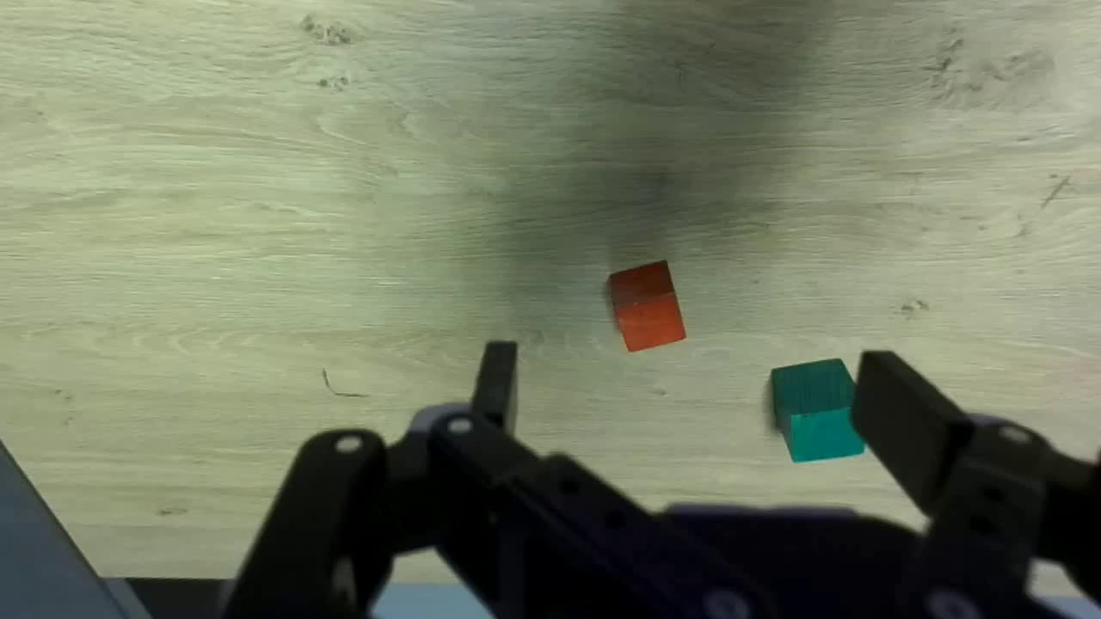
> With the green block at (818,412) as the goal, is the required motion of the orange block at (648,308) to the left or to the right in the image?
Right
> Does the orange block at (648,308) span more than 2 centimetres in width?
Yes
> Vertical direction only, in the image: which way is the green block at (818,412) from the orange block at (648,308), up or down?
Down
